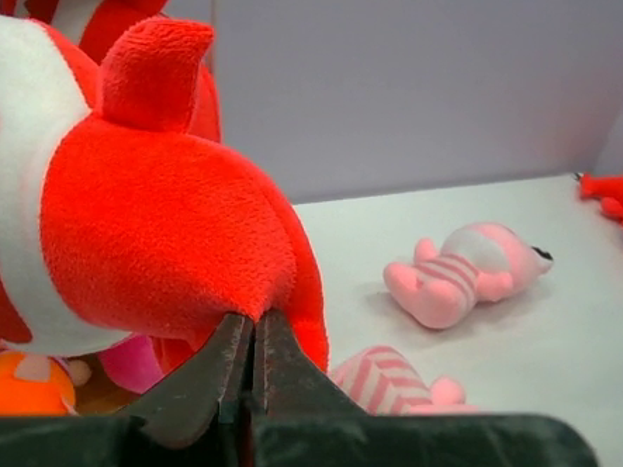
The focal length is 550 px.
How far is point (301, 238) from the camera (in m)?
0.150
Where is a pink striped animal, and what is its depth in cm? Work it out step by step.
Pixel: (483, 262)
Endpoints: (398, 302), (522, 240)
Apparent span = √((522 − 398)² + (302 − 240)²) = 139 px
True span ≈ 15.8 cm
Distance from the camera = focal length × true span ÷ apparent span = 550 × 15.8 ÷ 139 = 62.5 cm
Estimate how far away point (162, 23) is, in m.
0.149
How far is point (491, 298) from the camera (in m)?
0.592
